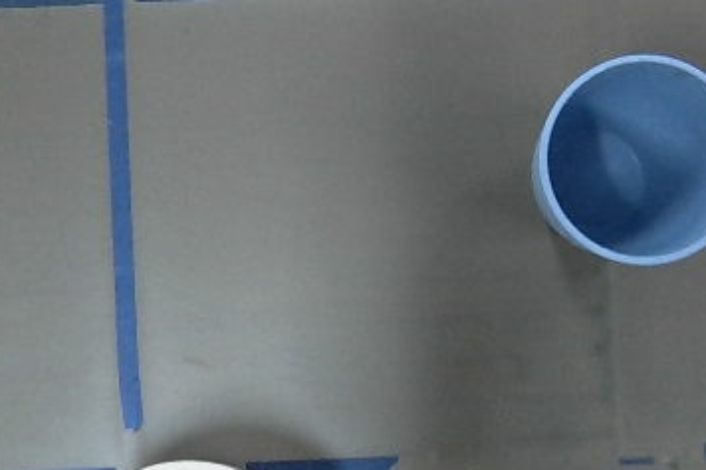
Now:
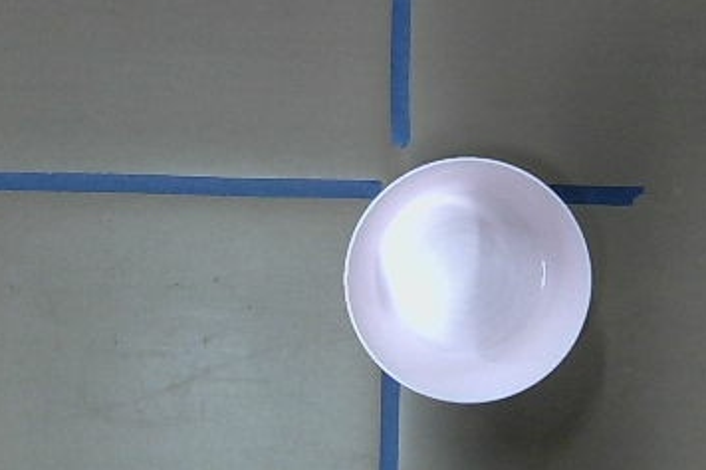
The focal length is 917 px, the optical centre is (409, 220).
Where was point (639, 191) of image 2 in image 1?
[394, 460]
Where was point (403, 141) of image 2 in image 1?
[136, 424]
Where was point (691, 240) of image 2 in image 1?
out of view
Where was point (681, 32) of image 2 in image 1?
[424, 289]
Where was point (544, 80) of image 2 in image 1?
[283, 349]
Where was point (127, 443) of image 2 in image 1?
out of view
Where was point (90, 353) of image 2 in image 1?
out of view
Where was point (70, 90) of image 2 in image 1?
out of view
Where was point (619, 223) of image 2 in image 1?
out of view
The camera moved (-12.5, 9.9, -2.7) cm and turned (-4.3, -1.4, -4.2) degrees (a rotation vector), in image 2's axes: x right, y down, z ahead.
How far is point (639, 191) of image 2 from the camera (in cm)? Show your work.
In image 1: (394, 460)
Lens distortion: small
Corrected for the turn = (394, 460) rotated by (4.3, 1.4, 4.2) degrees = (402, 387)
Shift in x = 402 - 639 = -237 px
Pixels from centre = 402 - 409 = -7 px
Depth = (focal length * move right - pixels from centre * move ahead) / shift = (917 * (-12.5) - (-7) * (-2.7)) / (-237) = (-11462.5 - 18.9) / (-237) = -11481.4 / (-237) = 48.4 cm
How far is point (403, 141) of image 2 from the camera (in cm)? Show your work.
In image 1: (136, 424)
Lens distortion: small
Corrected for the turn = (136, 424) rotated by (4.3, 1.4, 4.2) degrees = (152, 333)
Shift in x = 152 - 403 = -251 px
Pixels from centre = 152 - 409 = -257 px
Depth = (focal length * move right - pixels from centre * move ahead) / shift = (917 * (-12.5) - (-257) * (-2.7)) / (-251) = (-11462.5 - 693.9) / (-251) = -12156.4 / (-251) = 48.4 cm
